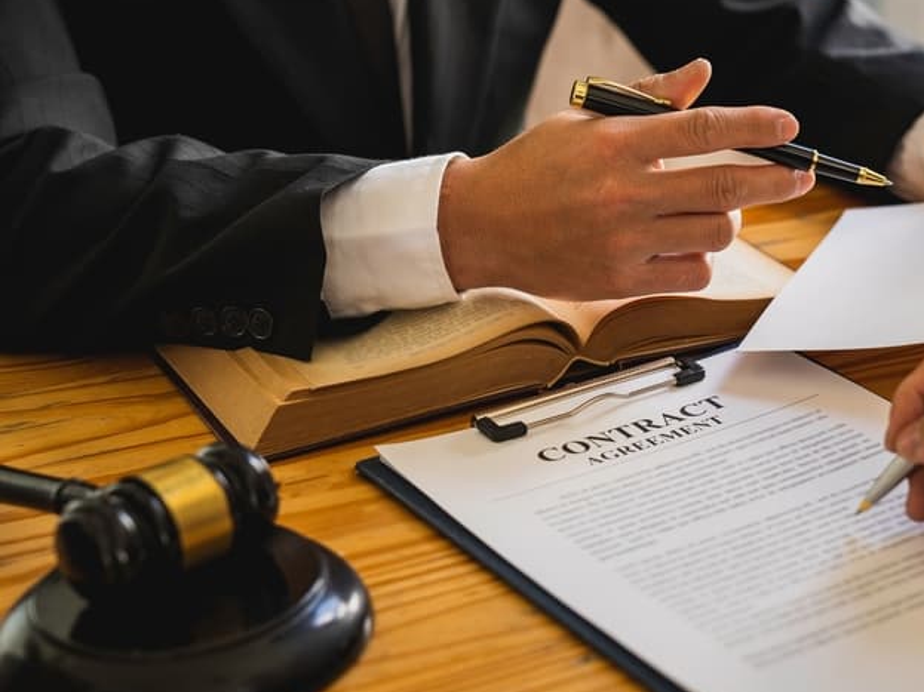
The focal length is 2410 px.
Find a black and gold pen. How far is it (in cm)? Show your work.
Position in the image: (782, 153)
Endpoints: (571, 85), (889, 183)
Size in the image = √((889 - 571)² + (183 - 85)²) = 333 px
Real size ≈ 15.2 cm
Distance = focal length · real size / size in the image = 2410 · 15.2 / 333 = 110.0 cm
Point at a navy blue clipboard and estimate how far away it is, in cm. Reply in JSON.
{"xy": [665, 682], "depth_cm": 85.0}
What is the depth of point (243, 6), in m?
1.321
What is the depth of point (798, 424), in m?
1.026
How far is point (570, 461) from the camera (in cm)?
99.9
